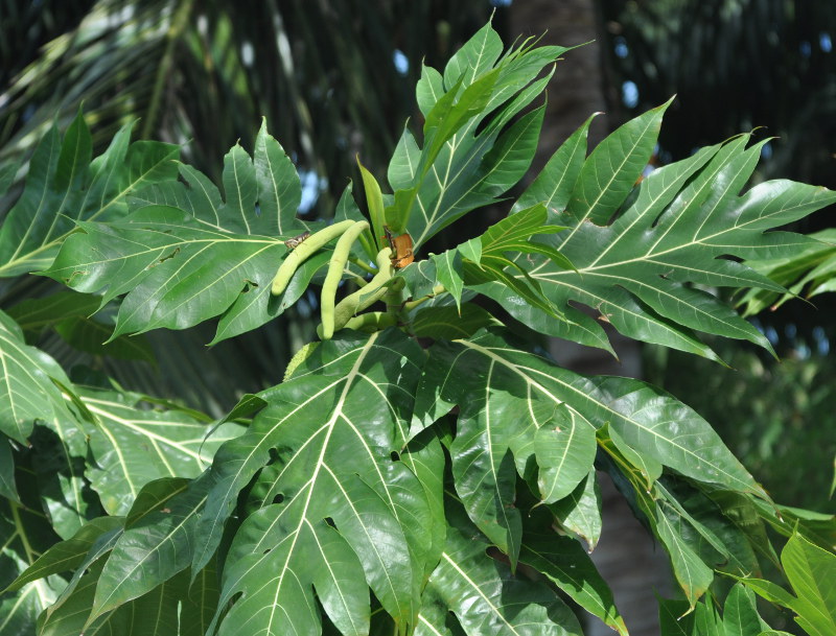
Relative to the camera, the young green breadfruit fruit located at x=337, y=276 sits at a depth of 1.81 m.
